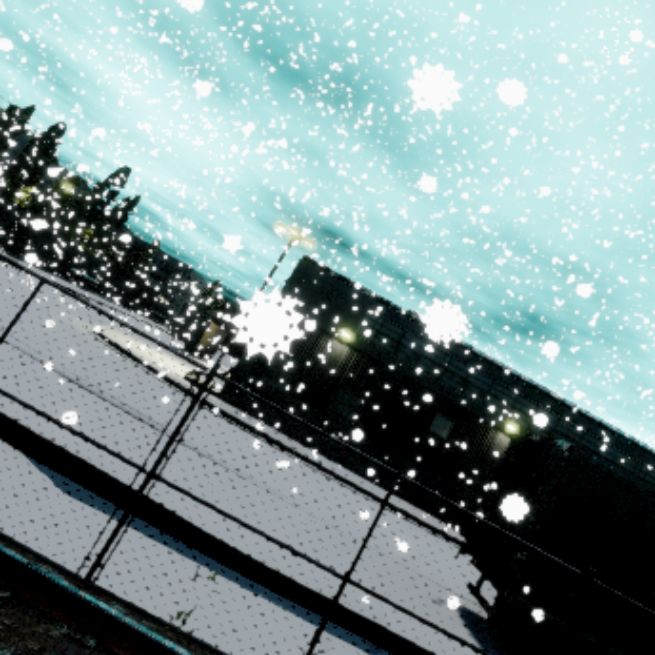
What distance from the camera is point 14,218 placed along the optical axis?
189 feet

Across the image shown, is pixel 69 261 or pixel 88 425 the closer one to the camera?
pixel 88 425

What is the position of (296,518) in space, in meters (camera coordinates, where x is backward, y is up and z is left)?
(-12.46, -3.70, 0.52)

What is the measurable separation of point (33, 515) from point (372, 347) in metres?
24.0

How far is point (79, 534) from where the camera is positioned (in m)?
6.90

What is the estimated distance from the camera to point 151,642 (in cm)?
471

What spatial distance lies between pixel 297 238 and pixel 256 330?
1390 inches

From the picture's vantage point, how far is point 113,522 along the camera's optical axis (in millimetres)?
7713

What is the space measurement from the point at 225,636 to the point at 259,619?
0.88 m

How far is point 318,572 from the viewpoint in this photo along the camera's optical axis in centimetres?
954

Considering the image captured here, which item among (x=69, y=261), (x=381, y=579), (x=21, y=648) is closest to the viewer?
(x=21, y=648)

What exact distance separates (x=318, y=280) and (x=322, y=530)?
18838 millimetres

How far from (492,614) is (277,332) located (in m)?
10.9

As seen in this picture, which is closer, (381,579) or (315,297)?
(381,579)

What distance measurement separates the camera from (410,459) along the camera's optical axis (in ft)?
97.7

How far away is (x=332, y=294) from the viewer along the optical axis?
99.7ft

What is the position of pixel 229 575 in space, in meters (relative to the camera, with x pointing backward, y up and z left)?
(-9.05, -3.42, 1.29)

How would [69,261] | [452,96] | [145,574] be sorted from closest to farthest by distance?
[452,96] → [145,574] → [69,261]

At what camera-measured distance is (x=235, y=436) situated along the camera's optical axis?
21.8 metres

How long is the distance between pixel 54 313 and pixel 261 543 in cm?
2519

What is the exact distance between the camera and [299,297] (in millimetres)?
30311

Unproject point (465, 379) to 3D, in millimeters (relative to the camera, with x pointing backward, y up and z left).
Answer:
(-30382, -2588, -7086)
